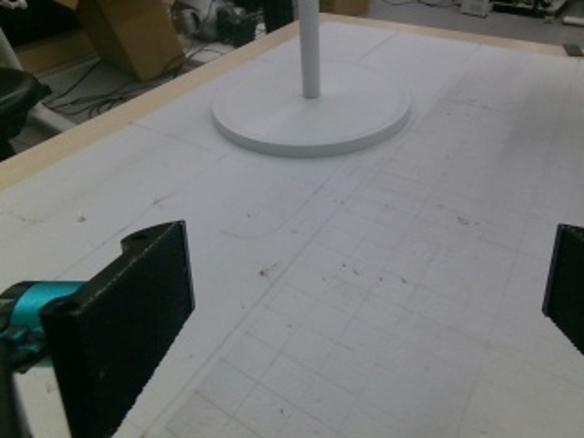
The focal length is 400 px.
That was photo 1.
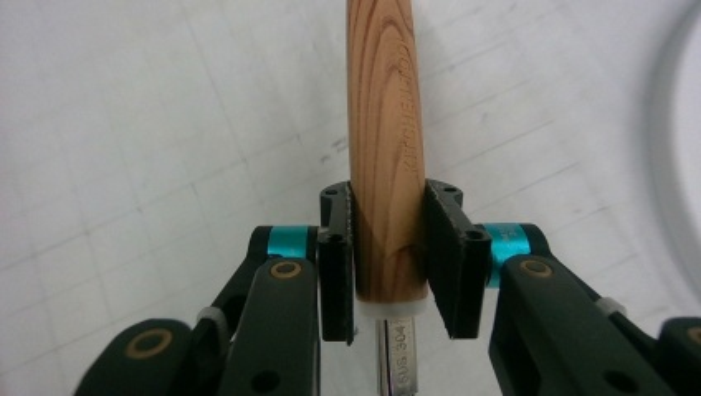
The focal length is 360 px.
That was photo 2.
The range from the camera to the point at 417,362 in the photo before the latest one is 20.4 cm.
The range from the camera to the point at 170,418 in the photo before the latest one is 19.5 cm.
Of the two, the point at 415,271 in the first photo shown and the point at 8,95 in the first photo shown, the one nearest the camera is the point at 415,271 in the first photo shown.
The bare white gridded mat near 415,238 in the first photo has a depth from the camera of 27.2 cm.
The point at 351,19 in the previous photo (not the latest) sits 67.4 cm from the camera.
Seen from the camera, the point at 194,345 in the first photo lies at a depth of 22.4 cm.
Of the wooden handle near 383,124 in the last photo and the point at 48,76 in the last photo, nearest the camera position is the wooden handle near 383,124 in the last photo.
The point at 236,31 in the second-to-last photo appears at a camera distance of 235.6 cm.
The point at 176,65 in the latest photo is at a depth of 16.0 cm.
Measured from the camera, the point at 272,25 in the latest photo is 16.1 cm away.
